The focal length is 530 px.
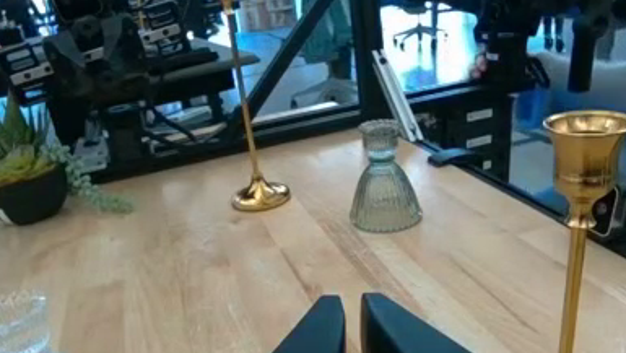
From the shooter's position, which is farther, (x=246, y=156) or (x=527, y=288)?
(x=246, y=156)

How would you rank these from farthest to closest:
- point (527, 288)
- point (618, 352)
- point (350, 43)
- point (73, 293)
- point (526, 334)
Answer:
point (350, 43) → point (73, 293) → point (527, 288) → point (526, 334) → point (618, 352)

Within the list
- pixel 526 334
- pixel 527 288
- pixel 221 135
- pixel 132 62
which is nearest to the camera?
pixel 526 334

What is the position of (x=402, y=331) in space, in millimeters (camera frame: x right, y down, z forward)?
(14, 25, 84)

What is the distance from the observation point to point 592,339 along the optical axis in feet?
1.048

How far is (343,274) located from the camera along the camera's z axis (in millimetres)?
424

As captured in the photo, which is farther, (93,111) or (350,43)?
(350,43)

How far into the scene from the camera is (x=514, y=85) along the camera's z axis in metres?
0.867

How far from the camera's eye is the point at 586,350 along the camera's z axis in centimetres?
31.1

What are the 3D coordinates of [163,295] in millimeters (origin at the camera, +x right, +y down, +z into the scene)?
(-124, 98, 426)

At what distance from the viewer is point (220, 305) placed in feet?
1.324

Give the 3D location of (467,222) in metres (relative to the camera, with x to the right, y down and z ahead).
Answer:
(0.141, 0.042, 0.484)

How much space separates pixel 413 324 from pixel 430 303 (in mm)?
303

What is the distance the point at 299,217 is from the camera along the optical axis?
0.535 m

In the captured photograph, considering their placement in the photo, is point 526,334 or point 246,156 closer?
point 526,334

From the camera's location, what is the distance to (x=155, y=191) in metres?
0.657

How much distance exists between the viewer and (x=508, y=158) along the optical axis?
895mm

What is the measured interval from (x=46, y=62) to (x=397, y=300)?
40.8 centimetres

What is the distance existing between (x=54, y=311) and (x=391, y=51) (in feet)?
1.897

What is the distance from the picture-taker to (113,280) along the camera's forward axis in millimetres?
460

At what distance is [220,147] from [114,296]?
0.351 meters

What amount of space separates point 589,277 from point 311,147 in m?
0.430

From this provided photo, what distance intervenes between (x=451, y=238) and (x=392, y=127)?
0.361 ft
